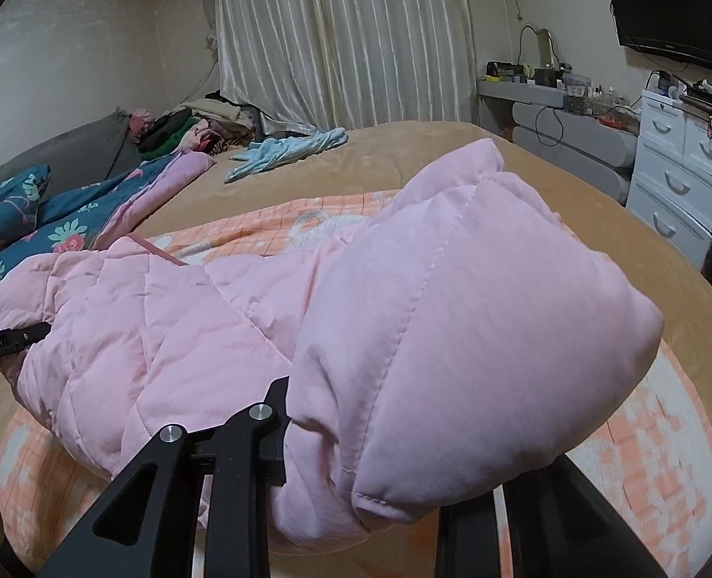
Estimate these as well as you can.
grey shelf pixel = (574, 132)
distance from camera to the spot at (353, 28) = 1.79 meters
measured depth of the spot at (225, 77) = 1.93 meters
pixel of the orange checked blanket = (267, 220)
